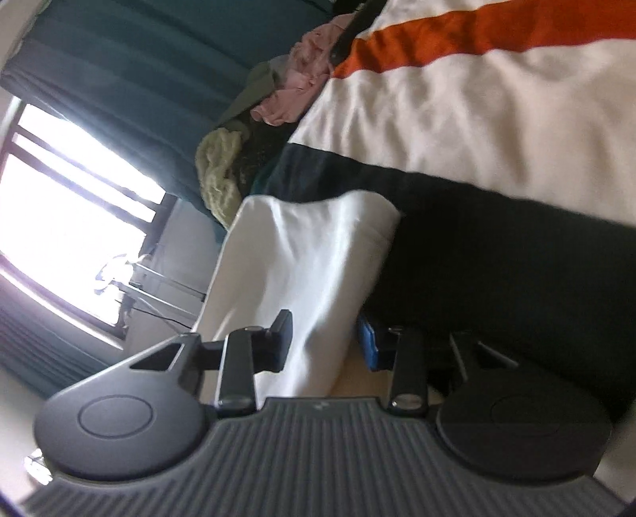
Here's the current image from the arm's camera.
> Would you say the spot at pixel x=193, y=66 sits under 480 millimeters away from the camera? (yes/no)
No.
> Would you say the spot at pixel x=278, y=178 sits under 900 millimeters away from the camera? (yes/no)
Yes.
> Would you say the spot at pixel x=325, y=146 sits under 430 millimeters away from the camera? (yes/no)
Yes.
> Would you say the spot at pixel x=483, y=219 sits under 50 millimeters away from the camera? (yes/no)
No.
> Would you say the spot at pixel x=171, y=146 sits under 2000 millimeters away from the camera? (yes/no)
Yes.
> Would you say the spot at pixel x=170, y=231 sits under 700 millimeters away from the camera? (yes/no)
No.
